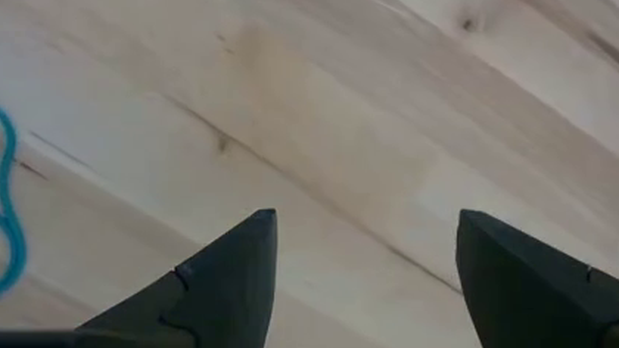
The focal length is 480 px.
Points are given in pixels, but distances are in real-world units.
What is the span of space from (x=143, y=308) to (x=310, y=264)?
149mm

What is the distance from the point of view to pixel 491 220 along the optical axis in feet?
0.321

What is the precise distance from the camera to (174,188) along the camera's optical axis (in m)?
0.201

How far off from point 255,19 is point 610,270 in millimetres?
204

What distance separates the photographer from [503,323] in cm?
8.5

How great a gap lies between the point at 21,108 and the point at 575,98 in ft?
0.785

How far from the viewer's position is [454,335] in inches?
8.69

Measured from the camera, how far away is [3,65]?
0.189m

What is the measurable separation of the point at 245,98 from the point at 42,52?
0.266 ft

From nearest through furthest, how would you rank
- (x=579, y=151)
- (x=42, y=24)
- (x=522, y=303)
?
1. (x=522, y=303)
2. (x=42, y=24)
3. (x=579, y=151)

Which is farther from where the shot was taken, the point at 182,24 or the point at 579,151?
the point at 579,151

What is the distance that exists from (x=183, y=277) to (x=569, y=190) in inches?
8.06

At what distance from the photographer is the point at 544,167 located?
21.8 cm

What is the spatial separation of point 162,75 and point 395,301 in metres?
0.140

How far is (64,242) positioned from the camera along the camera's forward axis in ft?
0.651

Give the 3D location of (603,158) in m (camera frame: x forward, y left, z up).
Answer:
(0.221, -0.140, 0.007)

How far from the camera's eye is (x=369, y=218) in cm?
21.1

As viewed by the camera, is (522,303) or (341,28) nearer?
(522,303)

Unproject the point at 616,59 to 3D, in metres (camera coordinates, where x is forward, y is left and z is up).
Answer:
(0.217, -0.146, 0.054)

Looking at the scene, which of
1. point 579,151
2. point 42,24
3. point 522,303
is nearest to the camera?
point 522,303

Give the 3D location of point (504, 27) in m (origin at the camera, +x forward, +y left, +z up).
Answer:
(0.210, -0.088, 0.066)

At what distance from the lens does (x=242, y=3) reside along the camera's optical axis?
0.197 m

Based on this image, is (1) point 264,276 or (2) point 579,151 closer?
(1) point 264,276
